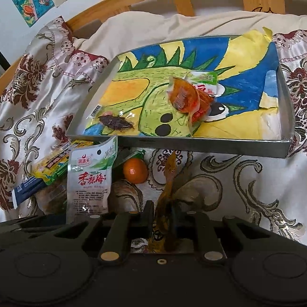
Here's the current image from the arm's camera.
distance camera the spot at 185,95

19.3cm

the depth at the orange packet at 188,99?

19.5cm

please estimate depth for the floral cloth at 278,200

12.3cm

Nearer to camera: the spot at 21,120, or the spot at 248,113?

the spot at 248,113

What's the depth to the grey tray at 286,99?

16.3cm

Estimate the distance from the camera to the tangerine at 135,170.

21.8cm

